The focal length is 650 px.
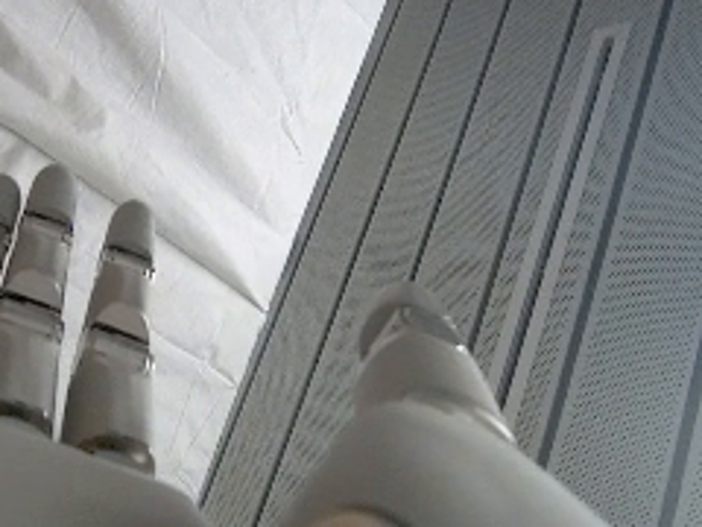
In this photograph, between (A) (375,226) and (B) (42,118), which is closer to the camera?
(B) (42,118)

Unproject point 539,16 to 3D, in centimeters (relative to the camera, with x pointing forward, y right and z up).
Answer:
(206.5, 45.8, 61.9)

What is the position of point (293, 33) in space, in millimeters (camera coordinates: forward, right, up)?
(1037, -92, 327)

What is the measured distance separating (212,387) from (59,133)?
1.323ft

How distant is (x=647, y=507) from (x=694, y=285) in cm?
39.5

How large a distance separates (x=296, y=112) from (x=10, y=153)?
1.578ft

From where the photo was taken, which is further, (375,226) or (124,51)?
(375,226)

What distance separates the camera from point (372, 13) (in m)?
1.181

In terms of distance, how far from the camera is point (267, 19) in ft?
3.265

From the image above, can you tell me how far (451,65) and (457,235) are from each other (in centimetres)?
57.6

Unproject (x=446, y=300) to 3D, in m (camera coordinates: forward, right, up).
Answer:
(1.763, 0.198, -0.082)

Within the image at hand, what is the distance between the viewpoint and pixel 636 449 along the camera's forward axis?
1.402m

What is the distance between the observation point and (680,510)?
132.5 centimetres

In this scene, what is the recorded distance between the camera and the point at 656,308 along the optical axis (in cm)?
151.2

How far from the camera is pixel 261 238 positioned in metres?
0.982

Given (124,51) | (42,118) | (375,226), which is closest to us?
(42,118)

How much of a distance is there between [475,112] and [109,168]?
4.630 ft

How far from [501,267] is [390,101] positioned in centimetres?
73.9

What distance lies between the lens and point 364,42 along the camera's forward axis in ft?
3.807

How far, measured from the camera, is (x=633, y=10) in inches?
74.47

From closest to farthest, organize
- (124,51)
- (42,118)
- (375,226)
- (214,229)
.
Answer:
(42,118) → (124,51) → (214,229) → (375,226)

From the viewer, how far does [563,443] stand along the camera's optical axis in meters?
1.466

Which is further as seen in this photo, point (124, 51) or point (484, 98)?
point (484, 98)
